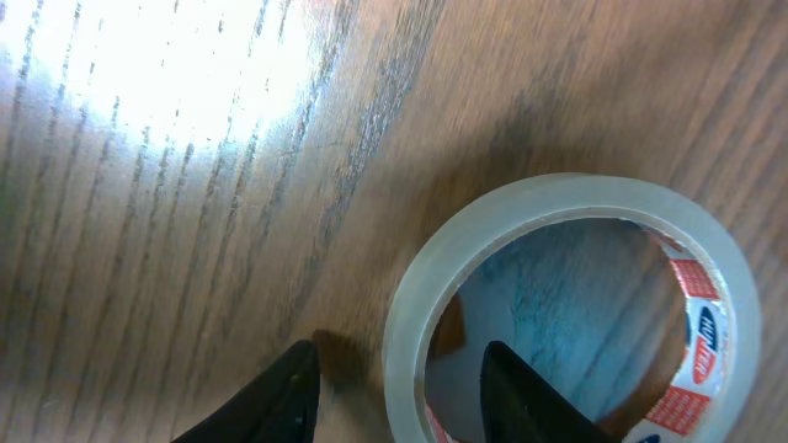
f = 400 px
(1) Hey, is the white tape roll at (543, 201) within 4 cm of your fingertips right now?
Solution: no
